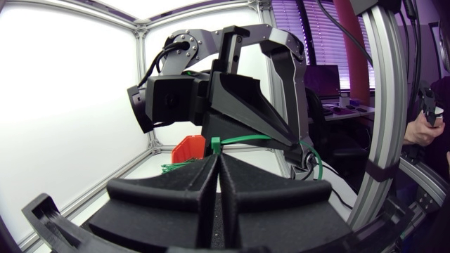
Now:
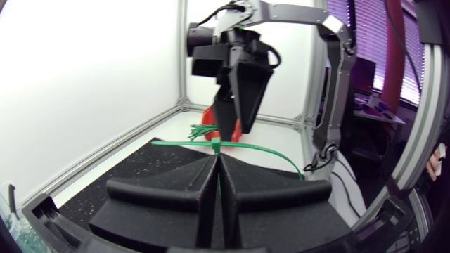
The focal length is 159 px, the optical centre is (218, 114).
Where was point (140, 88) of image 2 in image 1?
[109, 134]
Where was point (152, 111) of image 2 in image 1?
[125, 157]
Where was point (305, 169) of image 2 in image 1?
hidden
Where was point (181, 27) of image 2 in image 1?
[142, 70]
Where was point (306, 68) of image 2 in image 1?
[266, 89]
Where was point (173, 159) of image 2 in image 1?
hidden
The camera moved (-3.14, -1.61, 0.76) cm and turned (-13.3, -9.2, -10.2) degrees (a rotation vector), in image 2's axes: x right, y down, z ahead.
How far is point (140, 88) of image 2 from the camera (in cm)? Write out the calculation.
Same point in image 1: (109, 134)
Lens distortion: too large to triangulate
Depth by eye ≈ 67.1 cm
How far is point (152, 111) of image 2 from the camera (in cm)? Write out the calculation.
Same point in image 1: (125, 157)
Lens distortion: too large to triangulate
Depth by eye ≈ 77.9 cm
